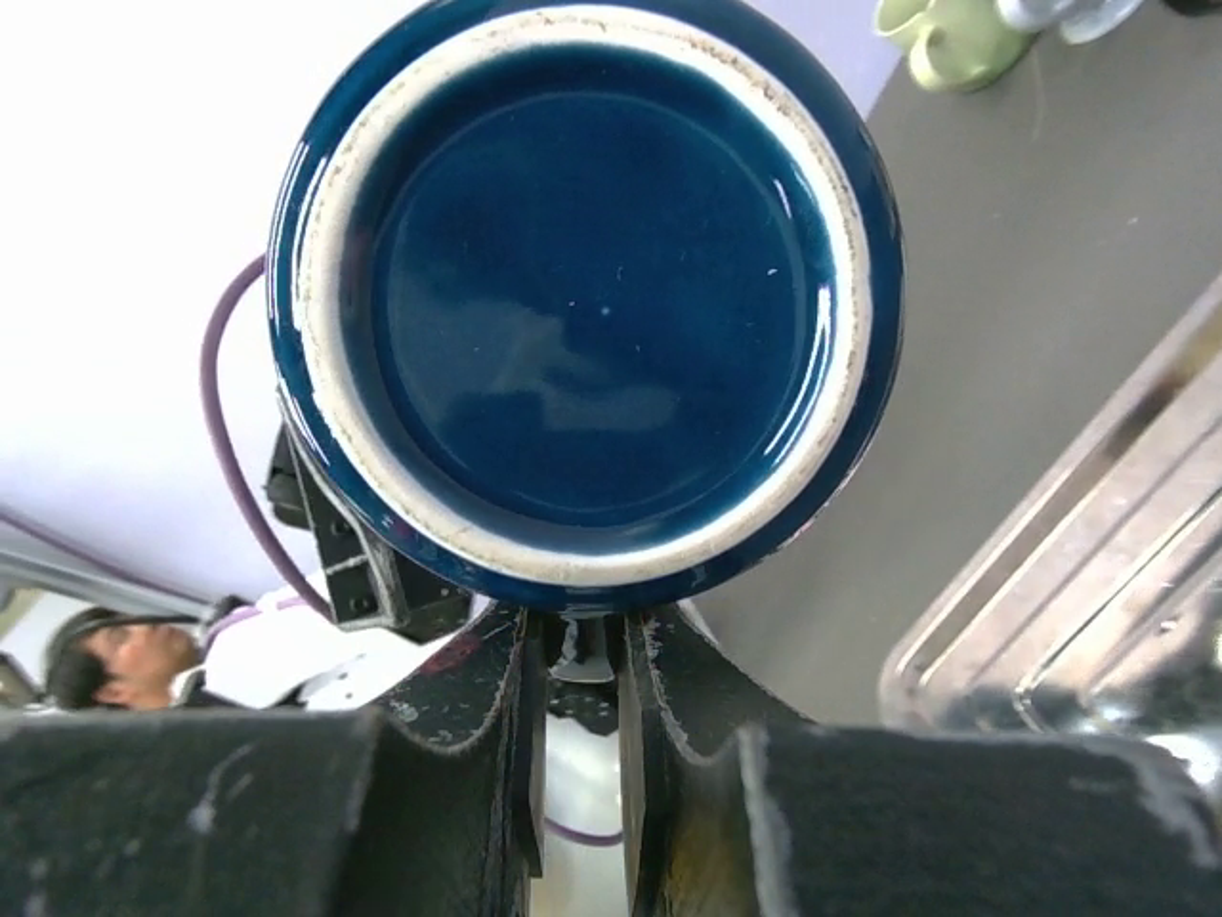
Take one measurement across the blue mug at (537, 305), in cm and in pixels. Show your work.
True span: about 7.8 cm
Edge pixels: (270, 305), (900, 305)
Apparent span = 900 - 270 = 630 px
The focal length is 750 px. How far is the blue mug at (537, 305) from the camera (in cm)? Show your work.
Depth = focal length * true span / apparent span = 750 * 7.8 / 630 = 9.3 cm
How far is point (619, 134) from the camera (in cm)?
9.2
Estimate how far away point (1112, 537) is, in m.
0.35
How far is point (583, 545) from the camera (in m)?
0.10
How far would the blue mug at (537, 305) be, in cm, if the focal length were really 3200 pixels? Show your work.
Depth = focal length * true span / apparent span = 3200 * 7.8 / 630 = 39.6 cm
